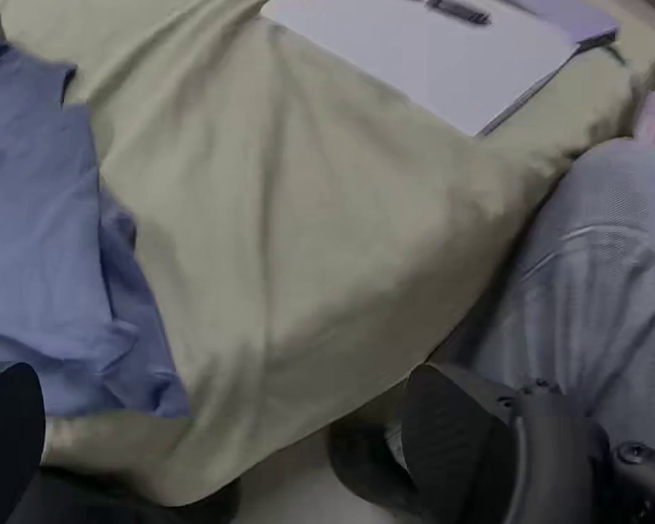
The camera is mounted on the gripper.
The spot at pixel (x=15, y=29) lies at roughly 34.5 centimetres from the camera.
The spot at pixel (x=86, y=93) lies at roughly 24.8 centimetres from the camera.
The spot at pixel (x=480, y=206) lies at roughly 19.2 centimetres from the camera.
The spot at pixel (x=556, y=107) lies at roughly 22.0 centimetres from the camera.
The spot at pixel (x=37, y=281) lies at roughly 17.1 centimetres from the camera.
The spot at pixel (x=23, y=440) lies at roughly 7.5 centimetres from the camera.
